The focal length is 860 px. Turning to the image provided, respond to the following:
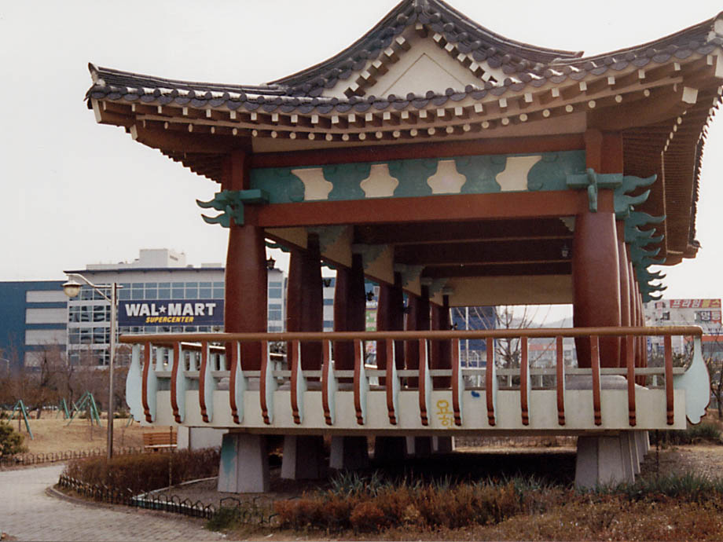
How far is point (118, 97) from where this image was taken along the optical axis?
12.0 m

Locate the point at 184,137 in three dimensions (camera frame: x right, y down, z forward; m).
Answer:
(-2.69, -2.02, 13.12)

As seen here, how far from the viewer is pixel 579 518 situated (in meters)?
9.30

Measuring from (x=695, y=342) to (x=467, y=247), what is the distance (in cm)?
995

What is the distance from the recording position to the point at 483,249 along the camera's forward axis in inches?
808

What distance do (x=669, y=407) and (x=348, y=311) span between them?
7592mm

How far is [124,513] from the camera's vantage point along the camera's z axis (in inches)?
497

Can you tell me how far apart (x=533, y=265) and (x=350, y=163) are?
11123 millimetres

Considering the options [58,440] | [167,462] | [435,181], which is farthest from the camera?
[58,440]

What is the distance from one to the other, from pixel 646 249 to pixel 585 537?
530 inches

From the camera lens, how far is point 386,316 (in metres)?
20.2

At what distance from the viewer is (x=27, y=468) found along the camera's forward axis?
2588 cm

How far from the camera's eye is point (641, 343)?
1898 cm

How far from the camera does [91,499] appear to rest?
14.7m

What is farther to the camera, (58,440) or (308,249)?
(58,440)

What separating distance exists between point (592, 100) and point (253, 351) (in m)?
6.05

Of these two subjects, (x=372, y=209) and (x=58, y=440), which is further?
(x=58, y=440)

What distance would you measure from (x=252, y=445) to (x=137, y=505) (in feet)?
6.77

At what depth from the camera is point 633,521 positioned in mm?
9037

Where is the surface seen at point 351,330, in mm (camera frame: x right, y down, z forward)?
(-192, 1158, 16876)

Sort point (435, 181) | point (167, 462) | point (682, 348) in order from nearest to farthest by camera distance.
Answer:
1. point (435, 181)
2. point (167, 462)
3. point (682, 348)

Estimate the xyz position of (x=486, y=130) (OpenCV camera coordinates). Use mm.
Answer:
(1789, -2026, 12408)

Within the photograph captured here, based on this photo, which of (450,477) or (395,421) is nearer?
(395,421)
